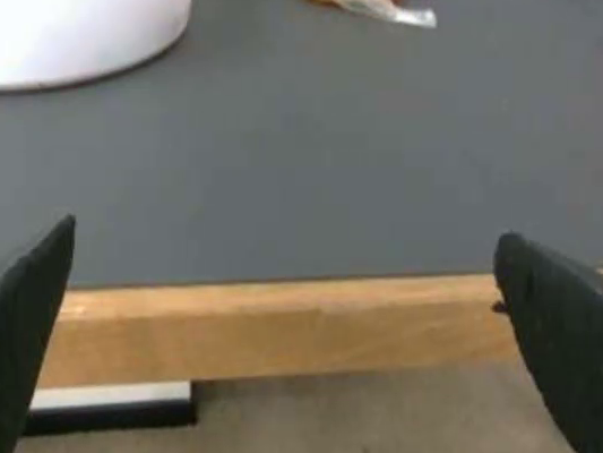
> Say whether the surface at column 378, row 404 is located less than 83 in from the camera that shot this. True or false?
true
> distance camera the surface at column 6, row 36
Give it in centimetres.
22.9 cm
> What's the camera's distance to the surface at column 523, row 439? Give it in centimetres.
121.3 cm
